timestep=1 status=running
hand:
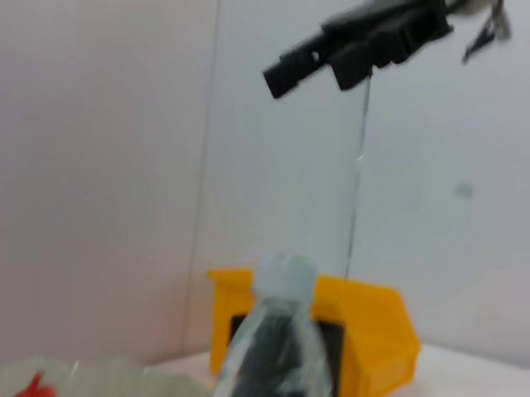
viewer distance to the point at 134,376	43.5 cm
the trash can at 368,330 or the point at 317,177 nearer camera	The trash can at 368,330
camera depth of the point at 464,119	85.0 cm
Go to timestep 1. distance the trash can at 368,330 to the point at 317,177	33.6 cm
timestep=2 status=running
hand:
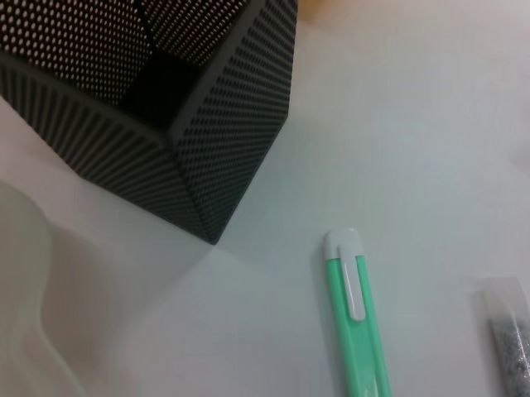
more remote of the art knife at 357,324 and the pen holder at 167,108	The pen holder
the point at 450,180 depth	21.9 cm
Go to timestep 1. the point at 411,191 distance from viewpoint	89.5 cm
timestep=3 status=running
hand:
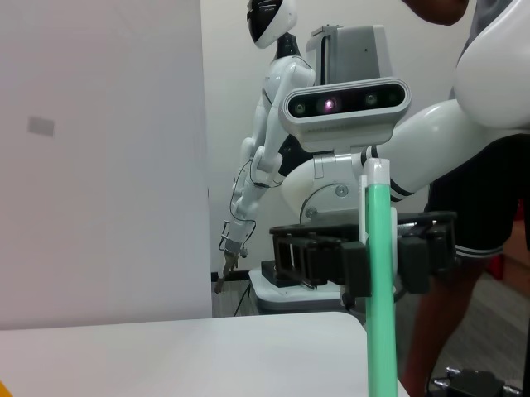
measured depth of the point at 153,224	66.6 cm
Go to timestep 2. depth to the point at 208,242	21.1 cm
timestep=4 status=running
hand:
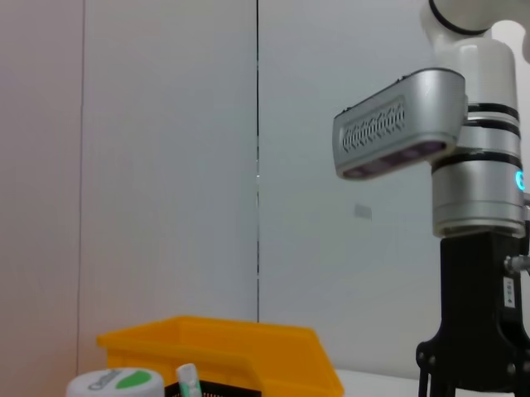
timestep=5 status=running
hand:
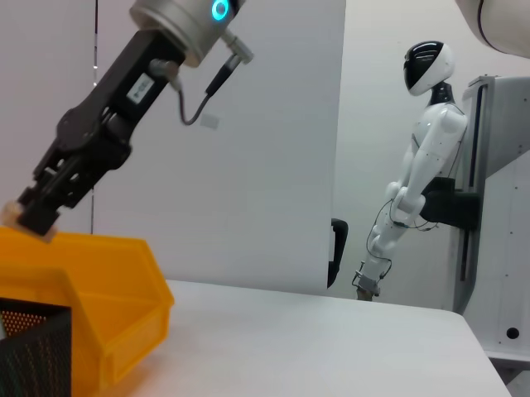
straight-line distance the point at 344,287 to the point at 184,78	197.0 cm
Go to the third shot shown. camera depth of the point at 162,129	64.2 cm
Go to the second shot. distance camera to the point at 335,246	20.9 cm
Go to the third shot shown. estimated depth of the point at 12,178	62.5 cm
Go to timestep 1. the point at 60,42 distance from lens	51.1 cm
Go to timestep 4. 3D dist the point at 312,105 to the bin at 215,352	54.3 cm
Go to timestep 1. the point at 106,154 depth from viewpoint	56.0 cm
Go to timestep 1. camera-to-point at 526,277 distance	78.5 cm
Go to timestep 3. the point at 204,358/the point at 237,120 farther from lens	The point at 237,120
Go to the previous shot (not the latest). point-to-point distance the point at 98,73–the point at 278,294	47.9 cm
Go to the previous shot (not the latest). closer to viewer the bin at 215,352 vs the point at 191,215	The bin at 215,352
